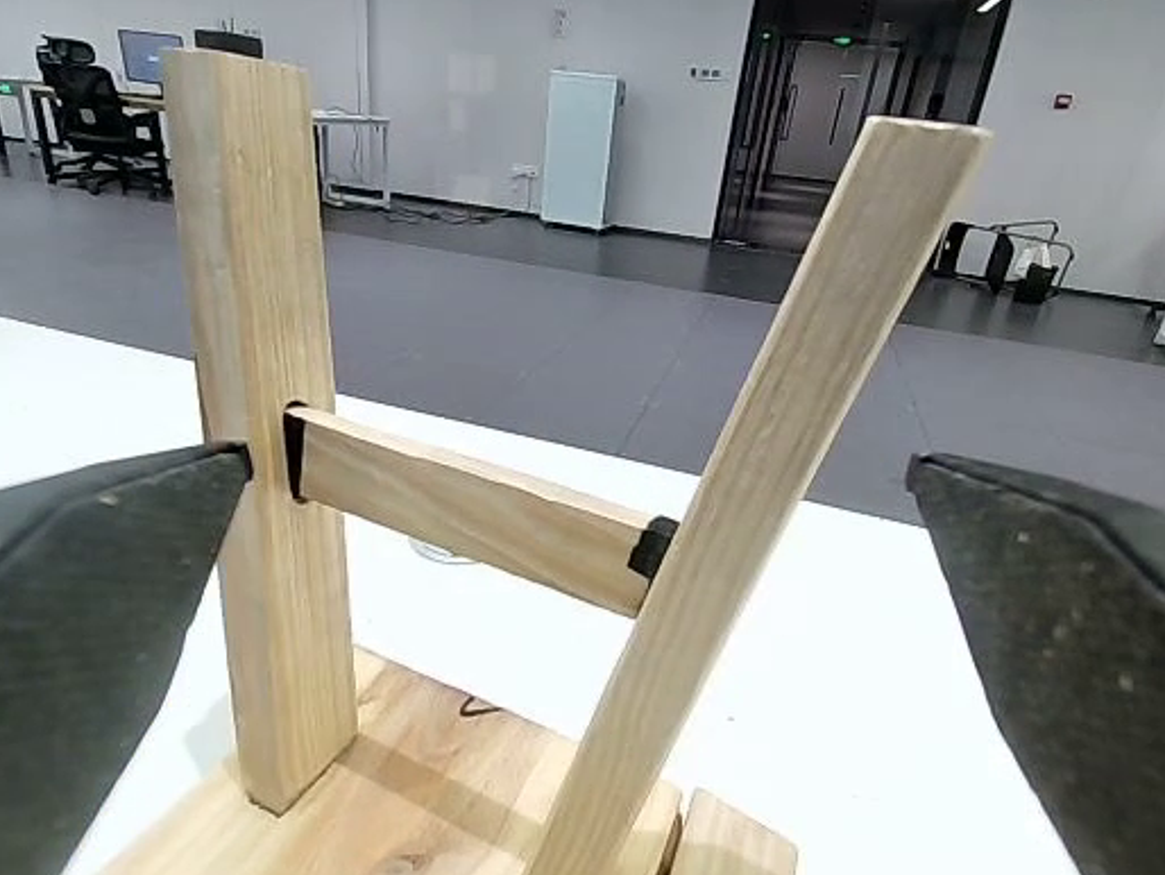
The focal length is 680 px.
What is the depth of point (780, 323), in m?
0.12
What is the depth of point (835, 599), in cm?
36.9
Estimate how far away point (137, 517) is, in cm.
7.2
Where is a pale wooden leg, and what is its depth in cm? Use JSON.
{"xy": [250, 227], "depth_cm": 17.7}
